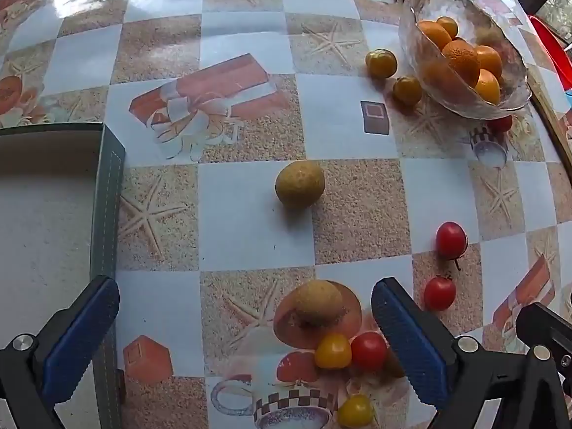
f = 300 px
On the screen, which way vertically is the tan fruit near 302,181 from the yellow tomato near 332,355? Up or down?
up
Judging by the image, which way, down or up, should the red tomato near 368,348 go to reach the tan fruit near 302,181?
up
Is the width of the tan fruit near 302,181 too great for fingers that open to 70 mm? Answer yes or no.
no
